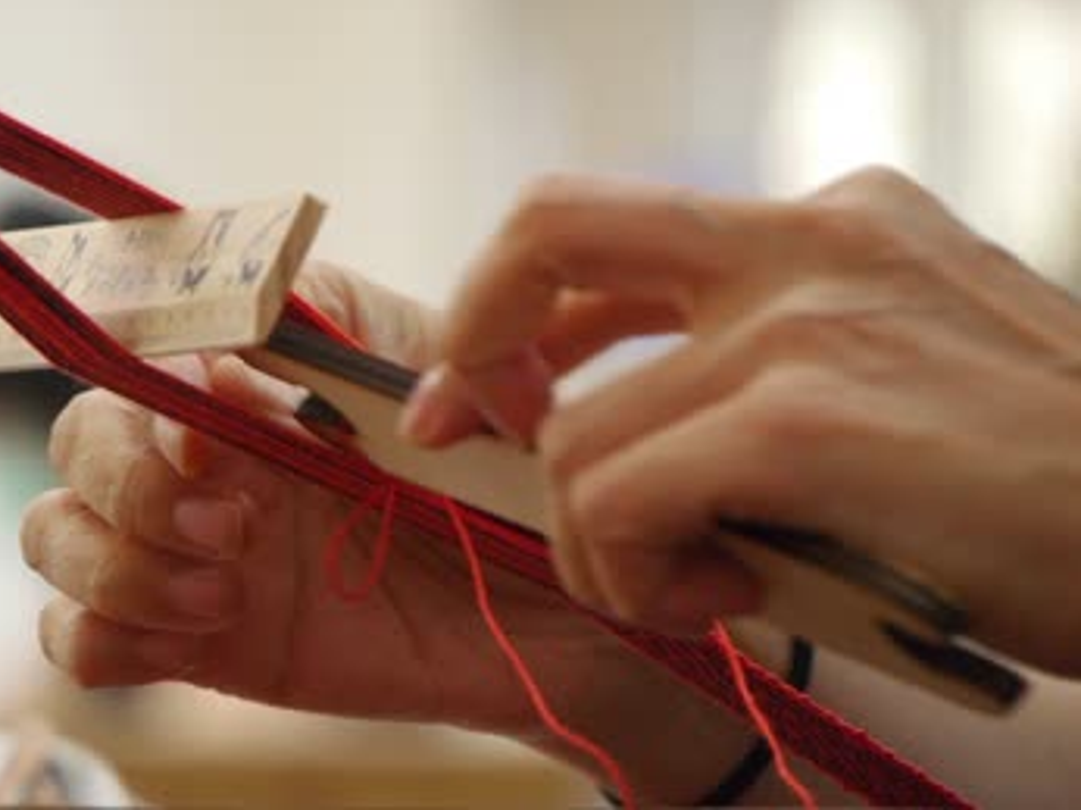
End to end, the wooden tool spans about 20.0 cm.
